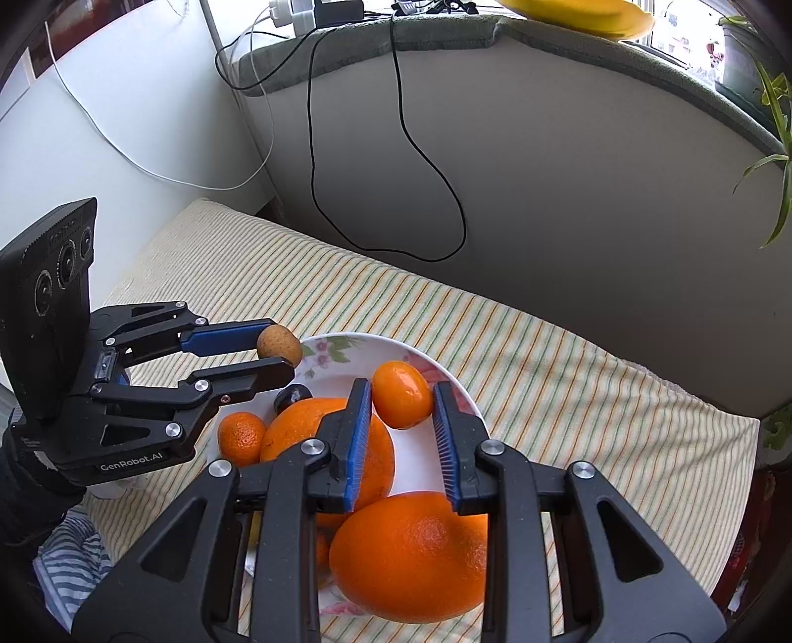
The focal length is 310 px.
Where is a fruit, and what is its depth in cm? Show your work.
Position in the image: (400, 389)
Edge pixels: (381, 364), (417, 423)
Span in the image = √((417 - 381)² + (423 - 364)²) = 69 px
Physical span ≈ 2.7 cm
Distance = focal length × physical span / span in the image = 310 × 2.7 / 69 = 12.1 cm
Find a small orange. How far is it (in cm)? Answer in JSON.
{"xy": [240, 432], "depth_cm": 14.7}
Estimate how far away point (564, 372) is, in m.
0.187
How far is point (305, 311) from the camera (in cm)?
25.2
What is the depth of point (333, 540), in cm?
10.5
